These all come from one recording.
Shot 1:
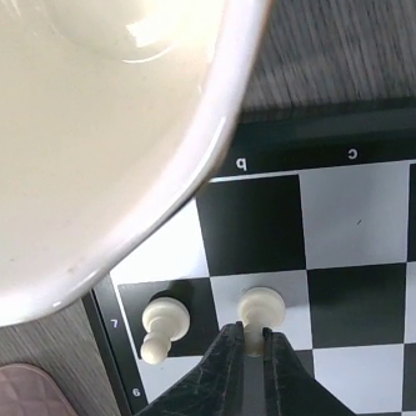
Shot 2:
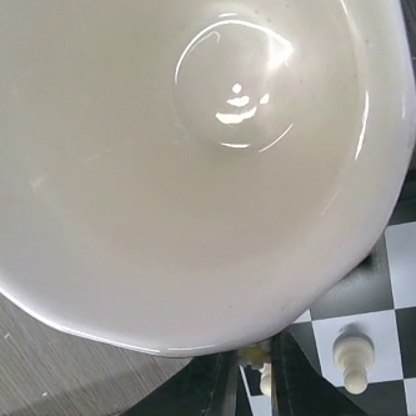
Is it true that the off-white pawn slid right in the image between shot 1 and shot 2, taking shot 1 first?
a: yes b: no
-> a
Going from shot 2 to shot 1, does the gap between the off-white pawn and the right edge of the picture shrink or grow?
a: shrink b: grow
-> b
